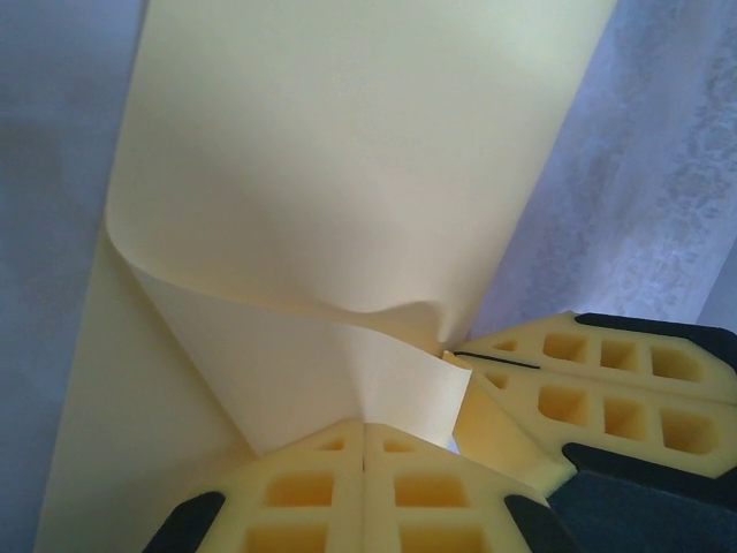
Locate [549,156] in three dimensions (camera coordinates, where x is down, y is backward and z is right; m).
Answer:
(-0.034, -0.125, 0.052)

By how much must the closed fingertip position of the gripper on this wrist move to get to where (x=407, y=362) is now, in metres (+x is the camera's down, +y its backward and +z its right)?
(-0.016, -0.007, 0.009)

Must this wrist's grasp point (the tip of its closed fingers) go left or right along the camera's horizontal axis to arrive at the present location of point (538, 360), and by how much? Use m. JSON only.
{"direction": "right", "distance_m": 0.043}

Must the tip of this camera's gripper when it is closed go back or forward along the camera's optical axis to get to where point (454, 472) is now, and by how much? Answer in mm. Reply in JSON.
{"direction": "back", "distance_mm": 24}

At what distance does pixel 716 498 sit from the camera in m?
0.079

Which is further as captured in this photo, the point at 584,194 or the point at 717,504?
the point at 584,194

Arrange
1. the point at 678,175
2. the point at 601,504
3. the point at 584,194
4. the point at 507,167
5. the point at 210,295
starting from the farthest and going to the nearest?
the point at 678,175 > the point at 584,194 > the point at 507,167 > the point at 601,504 > the point at 210,295

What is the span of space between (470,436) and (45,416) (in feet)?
0.301

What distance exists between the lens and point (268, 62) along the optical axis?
61mm

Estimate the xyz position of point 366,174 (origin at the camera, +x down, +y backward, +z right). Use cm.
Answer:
(-1.9, -8.1, 0.1)

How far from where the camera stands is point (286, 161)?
0.224 ft

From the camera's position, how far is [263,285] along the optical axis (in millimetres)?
74

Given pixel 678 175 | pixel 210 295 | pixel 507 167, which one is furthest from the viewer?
pixel 678 175

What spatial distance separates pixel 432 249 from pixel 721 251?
0.485m

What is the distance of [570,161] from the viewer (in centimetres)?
13.5

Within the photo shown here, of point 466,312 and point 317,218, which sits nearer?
point 317,218

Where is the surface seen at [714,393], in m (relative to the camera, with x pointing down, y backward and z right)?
(0.025, -0.098, 0.078)

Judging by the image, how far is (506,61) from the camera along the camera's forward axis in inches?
3.83

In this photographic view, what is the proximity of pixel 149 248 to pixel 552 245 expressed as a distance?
127 millimetres

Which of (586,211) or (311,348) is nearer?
(311,348)

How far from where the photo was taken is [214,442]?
78 mm

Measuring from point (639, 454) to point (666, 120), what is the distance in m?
0.154

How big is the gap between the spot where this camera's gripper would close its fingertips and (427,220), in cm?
4.9

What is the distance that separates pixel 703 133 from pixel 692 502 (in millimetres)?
225

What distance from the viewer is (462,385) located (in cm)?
11.4

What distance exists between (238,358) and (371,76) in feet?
0.168

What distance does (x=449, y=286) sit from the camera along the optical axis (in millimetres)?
113
